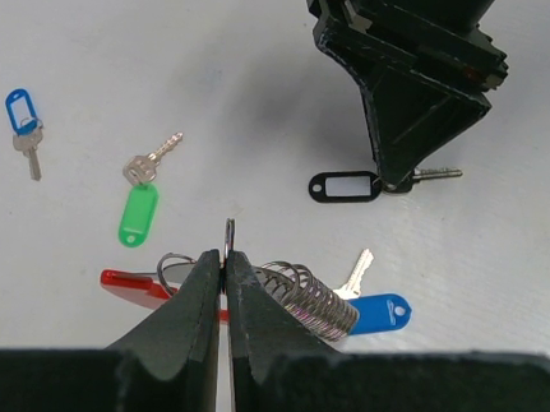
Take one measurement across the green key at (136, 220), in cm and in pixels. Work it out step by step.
True size: about 4.7 cm
Opposite edges: (129, 247), (147, 184)
Size in the image = sqrt((147 - 129)^2 + (247 - 184)^2) = 66 px
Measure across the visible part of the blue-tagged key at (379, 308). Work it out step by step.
True size: about 2.1 cm
Opposite edges: (378, 295), (381, 330)
Size in the image = sqrt((381 - 378)^2 + (330 - 295)^2) = 35 px
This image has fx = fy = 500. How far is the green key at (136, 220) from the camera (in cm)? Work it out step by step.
Distance from the camera = focal length * true size / size in the image = 500 * 4.7 / 66 = 35.6 cm
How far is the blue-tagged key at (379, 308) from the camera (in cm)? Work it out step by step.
Distance from the camera = focal length * true size / size in the image = 500 * 2.1 / 35 = 30.0 cm
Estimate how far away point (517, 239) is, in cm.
30.7
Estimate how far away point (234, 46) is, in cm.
40.2
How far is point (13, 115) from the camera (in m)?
0.419
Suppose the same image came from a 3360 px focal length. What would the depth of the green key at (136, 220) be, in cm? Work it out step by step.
Distance from the camera = focal length * true size / size in the image = 3360 * 4.7 / 66 = 239.3 cm
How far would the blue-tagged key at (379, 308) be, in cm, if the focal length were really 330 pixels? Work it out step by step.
Distance from the camera = focal length * true size / size in the image = 330 * 2.1 / 35 = 19.8 cm
